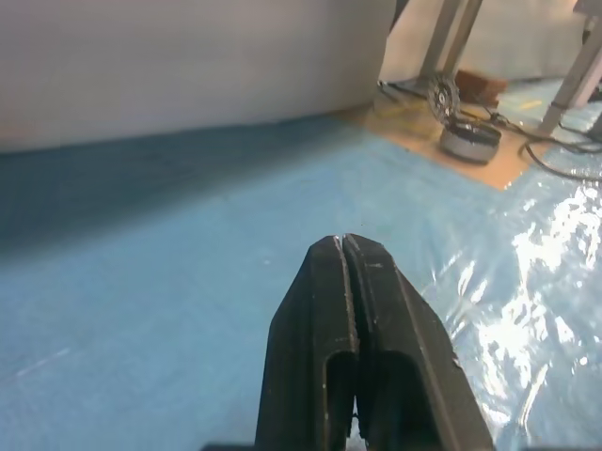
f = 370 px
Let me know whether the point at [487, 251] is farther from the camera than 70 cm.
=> no
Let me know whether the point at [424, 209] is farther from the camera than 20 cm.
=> yes
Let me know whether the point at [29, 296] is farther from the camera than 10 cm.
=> yes
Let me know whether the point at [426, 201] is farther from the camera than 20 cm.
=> yes
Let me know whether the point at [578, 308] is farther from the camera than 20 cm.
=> yes
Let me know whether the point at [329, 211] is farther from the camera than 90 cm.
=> no
